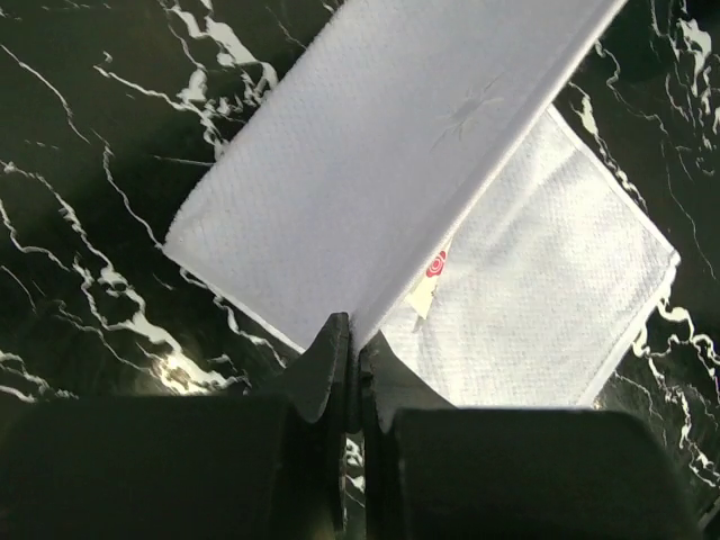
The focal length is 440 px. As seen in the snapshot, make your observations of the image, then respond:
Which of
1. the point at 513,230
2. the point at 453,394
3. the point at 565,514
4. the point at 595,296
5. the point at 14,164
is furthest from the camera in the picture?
the point at 595,296

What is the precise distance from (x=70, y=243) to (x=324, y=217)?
13.1 cm

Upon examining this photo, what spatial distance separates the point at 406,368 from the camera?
0.10 meters

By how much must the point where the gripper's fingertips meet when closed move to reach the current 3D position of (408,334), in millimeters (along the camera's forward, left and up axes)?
(136, -33, -20)

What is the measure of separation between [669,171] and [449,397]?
0.37m

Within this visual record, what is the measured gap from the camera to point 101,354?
23.1 centimetres

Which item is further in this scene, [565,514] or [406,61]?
[406,61]

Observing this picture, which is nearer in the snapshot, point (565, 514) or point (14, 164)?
point (565, 514)

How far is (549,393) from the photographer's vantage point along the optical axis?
324mm

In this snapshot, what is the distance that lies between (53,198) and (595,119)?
0.35 meters

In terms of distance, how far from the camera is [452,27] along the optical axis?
22.7 centimetres

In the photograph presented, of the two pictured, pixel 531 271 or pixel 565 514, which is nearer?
pixel 565 514

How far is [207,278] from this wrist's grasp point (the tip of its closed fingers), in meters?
0.12

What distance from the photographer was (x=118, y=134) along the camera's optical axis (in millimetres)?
225

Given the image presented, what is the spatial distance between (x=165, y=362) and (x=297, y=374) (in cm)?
17.8

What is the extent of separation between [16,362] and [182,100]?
159 mm

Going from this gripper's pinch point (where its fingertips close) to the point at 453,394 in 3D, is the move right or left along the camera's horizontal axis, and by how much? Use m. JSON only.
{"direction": "right", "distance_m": 0.020}

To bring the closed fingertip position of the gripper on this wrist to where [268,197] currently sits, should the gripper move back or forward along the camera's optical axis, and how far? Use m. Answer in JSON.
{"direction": "forward", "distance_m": 0.080}

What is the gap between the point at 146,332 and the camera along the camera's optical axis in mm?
237

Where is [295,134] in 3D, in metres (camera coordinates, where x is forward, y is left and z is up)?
(0.227, 0.034, 0.072)

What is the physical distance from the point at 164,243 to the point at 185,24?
11.7 cm

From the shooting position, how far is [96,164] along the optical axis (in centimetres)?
22.3

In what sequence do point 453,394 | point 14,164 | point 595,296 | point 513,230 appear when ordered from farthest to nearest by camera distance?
1. point 595,296
2. point 513,230
3. point 14,164
4. point 453,394

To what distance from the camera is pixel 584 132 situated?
0.32 m

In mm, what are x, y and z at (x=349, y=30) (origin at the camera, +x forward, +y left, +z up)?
(227, 6, 127)

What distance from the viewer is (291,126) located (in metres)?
0.23

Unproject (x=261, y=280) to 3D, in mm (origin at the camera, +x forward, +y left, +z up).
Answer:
(231, 53, -3)
